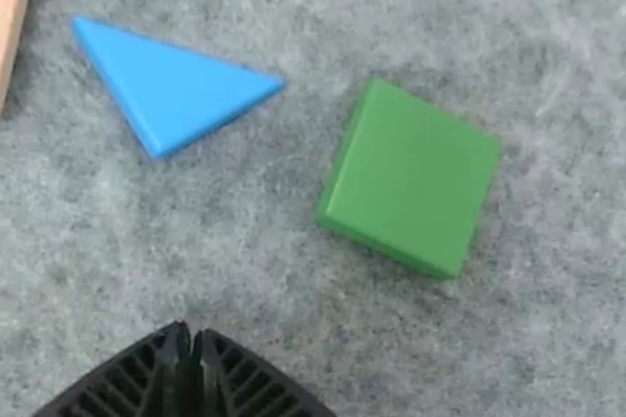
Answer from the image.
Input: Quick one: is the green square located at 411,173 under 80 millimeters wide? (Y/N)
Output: Y.
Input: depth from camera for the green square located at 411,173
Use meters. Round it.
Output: 0.14 meters.
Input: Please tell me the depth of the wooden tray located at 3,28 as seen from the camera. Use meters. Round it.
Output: 0.13 meters.
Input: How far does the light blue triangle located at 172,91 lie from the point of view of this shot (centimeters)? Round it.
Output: 14 centimeters.
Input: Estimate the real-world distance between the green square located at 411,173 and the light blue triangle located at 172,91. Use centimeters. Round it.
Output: 6 centimeters.
